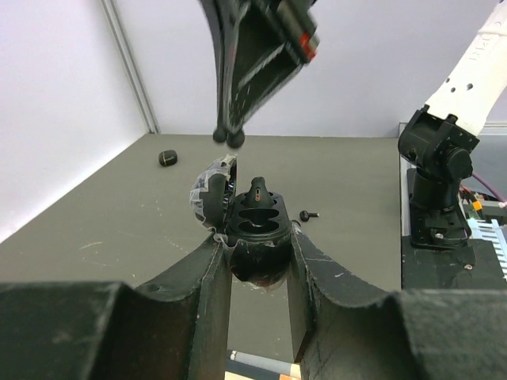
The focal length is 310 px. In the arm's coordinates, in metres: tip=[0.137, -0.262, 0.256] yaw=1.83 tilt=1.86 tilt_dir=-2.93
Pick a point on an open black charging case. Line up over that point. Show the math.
Open black charging case: at (257, 224)
Spot straight below the gripper: (259, 230)
Error right in the image ~ 0.002 m
Error up in the image ~ -0.018 m
Image right, in the arm's axes = (cos(yaw), sin(yaw)) = (cos(1.83), sin(1.83)) = (-0.256, 0.967)
Image up, in the arm's axes = (-sin(yaw), cos(yaw)) = (-0.967, -0.256)
Move = error right * image right + error up * image up = 0.002 * (-0.256, 0.967) + (-0.018) * (-0.967, -0.256) = (0.017, 0.007) m
Goal = tip + move = (0.137, -0.262) + (0.017, 0.007) = (0.154, -0.255) m
Length of the move = sqrt(0.017**2 + 0.007**2) = 0.018 m
Lined up to begin with (within 0.02 m)? 0.018 < 0.02, so yes
